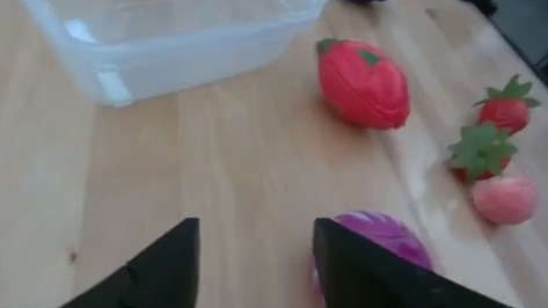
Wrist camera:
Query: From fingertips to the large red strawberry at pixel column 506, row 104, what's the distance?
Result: 274 millimetres from the fingertips.
